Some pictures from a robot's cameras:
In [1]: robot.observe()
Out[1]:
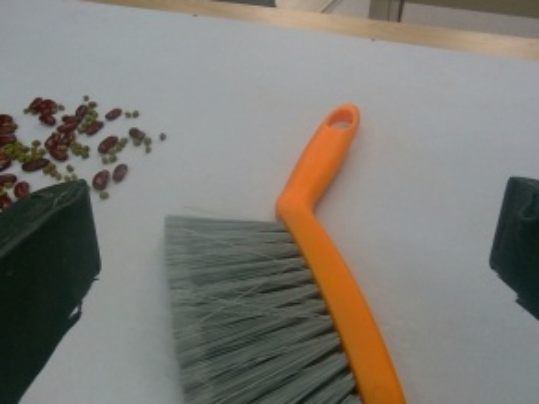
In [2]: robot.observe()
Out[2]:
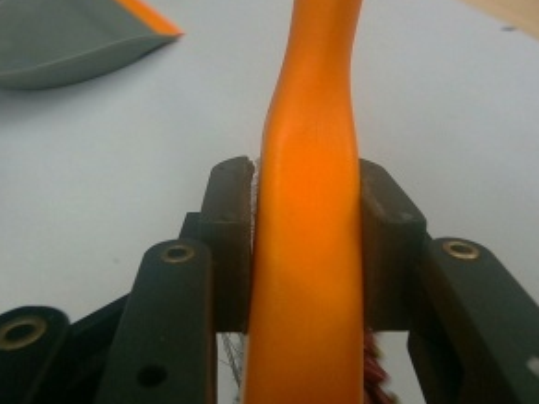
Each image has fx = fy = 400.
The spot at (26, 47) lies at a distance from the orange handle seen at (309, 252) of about 314 millimeters.
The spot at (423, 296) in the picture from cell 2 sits 72 millimeters from the camera.
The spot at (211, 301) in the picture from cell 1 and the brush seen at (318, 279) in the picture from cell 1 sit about 49 millimeters from each other.
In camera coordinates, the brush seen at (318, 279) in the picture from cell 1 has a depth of 180 millimeters.
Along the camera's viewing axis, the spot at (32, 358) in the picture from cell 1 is 66 millimeters out.
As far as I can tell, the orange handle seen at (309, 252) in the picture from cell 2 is 76 millimeters from the camera.
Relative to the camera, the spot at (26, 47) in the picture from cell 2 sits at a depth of 294 millimeters.
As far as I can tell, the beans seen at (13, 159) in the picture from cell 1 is 269 millimeters from the camera.
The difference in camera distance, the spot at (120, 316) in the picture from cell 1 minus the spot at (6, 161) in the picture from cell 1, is -84 millimeters.
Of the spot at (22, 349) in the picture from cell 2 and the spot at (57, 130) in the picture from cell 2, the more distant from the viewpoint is the spot at (57, 130) in the picture from cell 2.
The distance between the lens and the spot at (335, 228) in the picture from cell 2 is 77 millimeters.
